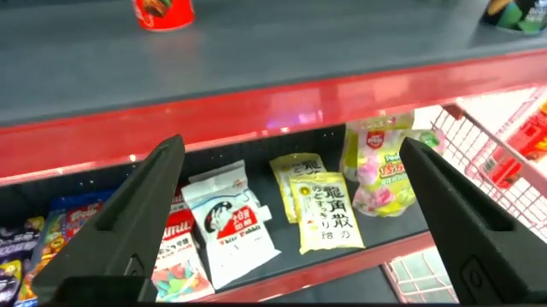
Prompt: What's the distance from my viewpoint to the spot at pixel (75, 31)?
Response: 0.332 m

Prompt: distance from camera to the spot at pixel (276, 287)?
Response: 0.556 m

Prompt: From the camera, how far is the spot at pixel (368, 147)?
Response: 0.549 m

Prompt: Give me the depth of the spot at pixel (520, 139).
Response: 0.518 m

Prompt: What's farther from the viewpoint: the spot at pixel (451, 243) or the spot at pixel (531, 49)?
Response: the spot at pixel (531, 49)

